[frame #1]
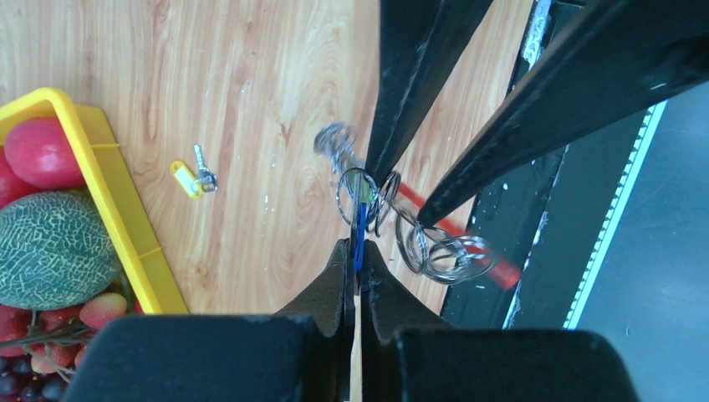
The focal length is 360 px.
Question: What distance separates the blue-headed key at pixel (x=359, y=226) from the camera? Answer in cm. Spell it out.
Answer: eleven centimetres

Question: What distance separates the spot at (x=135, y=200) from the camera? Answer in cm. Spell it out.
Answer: forty-one centimetres

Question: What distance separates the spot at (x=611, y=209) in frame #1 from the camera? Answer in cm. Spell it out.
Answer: thirty-four centimetres

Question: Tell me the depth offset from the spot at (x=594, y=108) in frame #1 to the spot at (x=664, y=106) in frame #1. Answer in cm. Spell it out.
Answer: twenty-five centimetres

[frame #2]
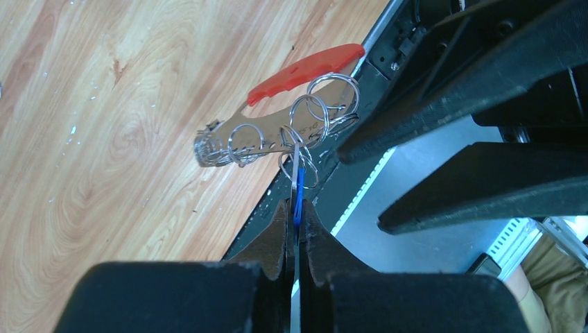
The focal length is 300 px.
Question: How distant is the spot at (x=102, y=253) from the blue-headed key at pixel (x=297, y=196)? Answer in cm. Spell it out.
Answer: thirty-three centimetres

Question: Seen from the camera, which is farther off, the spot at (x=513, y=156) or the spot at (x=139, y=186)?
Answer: the spot at (x=139, y=186)

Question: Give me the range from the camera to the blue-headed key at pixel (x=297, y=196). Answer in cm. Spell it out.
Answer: twelve centimetres

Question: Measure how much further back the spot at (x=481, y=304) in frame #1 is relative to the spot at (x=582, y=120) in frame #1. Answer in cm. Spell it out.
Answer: thirty-one centimetres

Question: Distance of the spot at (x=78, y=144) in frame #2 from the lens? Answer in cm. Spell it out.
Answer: thirty centimetres

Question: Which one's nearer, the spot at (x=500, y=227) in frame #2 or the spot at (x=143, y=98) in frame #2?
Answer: the spot at (x=143, y=98) in frame #2

